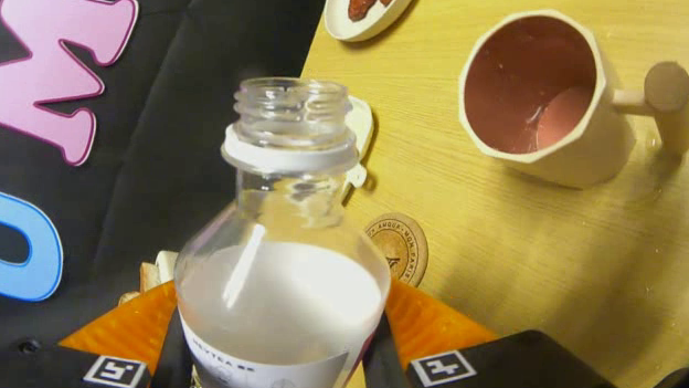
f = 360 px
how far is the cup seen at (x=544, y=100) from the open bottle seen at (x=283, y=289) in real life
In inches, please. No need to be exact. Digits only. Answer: 9
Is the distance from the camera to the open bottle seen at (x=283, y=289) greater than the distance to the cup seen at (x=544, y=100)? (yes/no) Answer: No
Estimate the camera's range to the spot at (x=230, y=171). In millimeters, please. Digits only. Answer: 648
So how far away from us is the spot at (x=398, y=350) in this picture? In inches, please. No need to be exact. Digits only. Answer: 4
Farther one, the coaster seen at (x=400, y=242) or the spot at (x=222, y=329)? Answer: coaster seen at (x=400, y=242)
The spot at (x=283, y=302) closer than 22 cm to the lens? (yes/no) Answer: Yes
